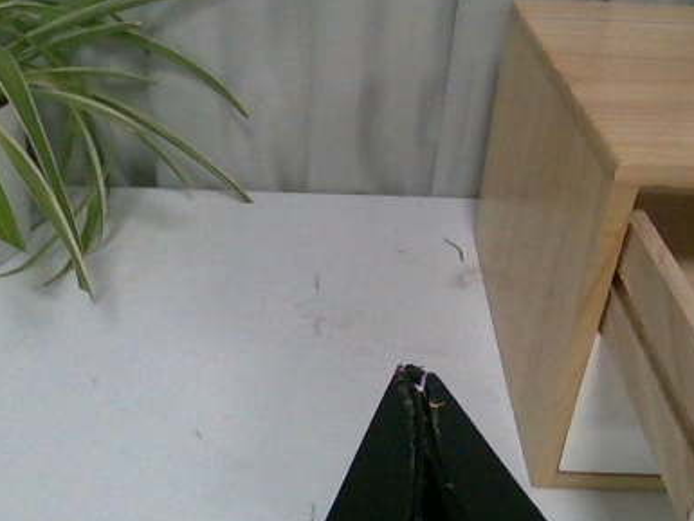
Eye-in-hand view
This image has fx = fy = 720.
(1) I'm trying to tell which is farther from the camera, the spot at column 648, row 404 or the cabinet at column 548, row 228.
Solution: cabinet at column 548, row 228
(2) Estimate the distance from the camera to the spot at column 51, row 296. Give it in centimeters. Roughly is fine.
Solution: 55
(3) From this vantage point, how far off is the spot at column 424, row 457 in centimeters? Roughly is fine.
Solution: 8
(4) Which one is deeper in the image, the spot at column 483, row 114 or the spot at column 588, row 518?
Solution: spot at column 483, row 114
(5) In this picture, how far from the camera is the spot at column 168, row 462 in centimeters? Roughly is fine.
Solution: 43
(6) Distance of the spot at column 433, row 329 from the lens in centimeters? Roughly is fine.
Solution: 54
